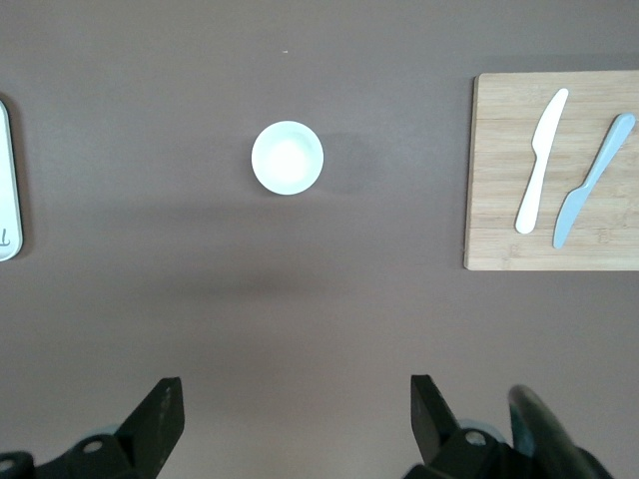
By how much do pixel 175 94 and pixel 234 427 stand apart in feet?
1.524

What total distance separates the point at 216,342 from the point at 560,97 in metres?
0.535

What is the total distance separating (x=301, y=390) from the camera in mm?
545

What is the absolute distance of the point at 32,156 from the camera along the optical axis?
0.495m

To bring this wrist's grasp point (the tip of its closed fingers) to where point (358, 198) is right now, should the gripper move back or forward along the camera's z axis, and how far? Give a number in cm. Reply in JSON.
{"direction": "forward", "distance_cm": 32.8}

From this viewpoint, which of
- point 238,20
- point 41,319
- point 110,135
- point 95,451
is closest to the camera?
point 95,451

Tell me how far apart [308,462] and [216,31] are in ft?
1.963

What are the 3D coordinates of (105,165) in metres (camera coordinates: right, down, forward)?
(-0.279, -0.098, 0.495)

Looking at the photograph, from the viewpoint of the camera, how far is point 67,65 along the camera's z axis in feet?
1.552

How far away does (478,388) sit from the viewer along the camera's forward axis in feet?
1.757

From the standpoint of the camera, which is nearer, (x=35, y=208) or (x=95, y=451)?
(x=95, y=451)

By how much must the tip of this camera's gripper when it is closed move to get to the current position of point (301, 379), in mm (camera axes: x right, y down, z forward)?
(-19, 135, 378)

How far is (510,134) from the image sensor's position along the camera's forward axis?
1.511 feet

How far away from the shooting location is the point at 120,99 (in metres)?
0.479

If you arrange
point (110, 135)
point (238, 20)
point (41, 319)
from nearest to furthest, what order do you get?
point (238, 20) → point (110, 135) → point (41, 319)

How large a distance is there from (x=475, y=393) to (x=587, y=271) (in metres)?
0.221

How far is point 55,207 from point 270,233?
11.33 inches

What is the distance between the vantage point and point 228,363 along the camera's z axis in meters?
0.541

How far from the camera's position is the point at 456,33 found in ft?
1.484

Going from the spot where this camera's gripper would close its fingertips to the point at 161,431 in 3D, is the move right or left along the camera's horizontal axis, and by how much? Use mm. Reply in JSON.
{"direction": "left", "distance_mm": 43}

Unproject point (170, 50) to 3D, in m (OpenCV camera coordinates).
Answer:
(-0.185, -0.232, 0.466)

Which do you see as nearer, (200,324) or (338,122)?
(338,122)

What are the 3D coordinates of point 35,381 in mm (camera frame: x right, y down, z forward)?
(-417, 205, 557)

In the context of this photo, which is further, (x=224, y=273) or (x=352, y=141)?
(x=224, y=273)

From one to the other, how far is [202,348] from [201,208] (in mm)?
197

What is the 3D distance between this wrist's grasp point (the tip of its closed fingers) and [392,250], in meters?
0.358

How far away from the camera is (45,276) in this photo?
52.6 cm
